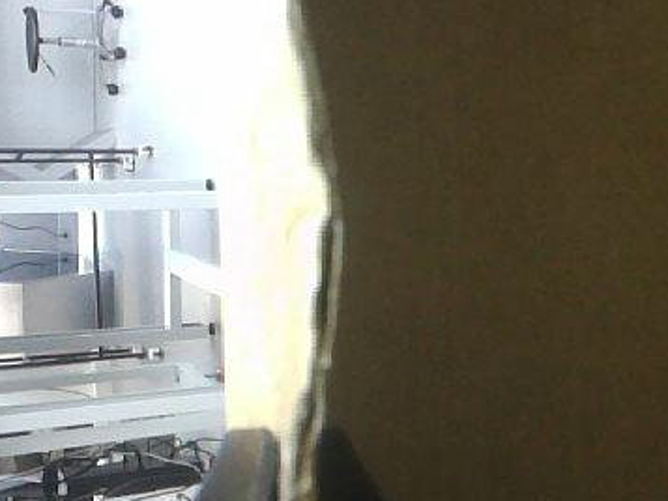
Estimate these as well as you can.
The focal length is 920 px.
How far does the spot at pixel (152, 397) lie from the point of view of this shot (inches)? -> about 135.1 inches
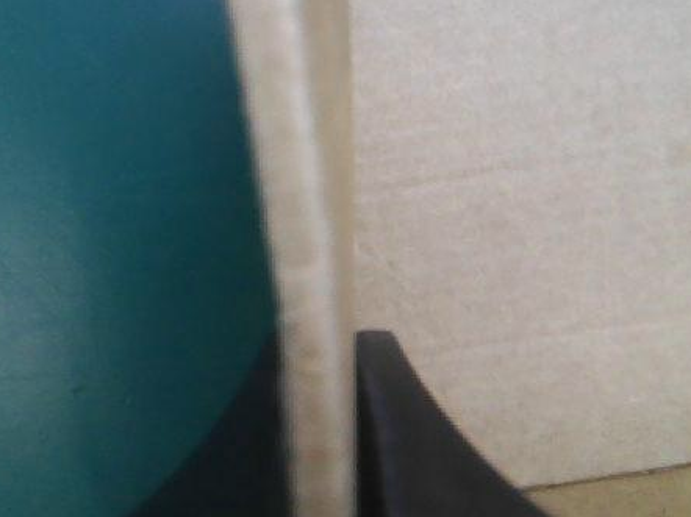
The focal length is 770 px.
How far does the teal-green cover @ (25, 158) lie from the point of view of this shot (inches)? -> about 5.8 inches
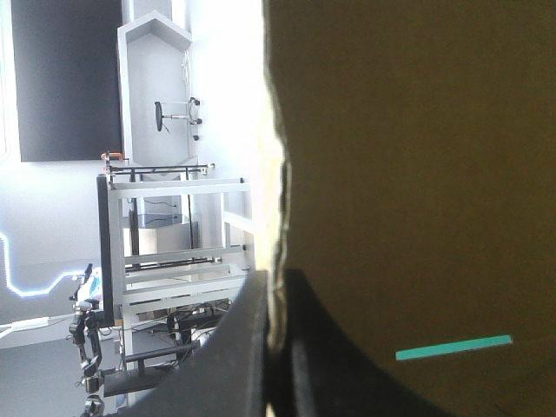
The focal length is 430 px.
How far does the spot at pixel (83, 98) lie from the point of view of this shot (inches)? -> about 194.3 inches
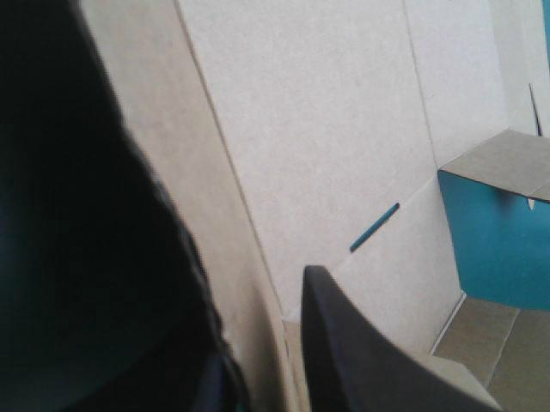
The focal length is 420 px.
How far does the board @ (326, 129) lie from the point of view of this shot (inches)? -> about 8.8 inches
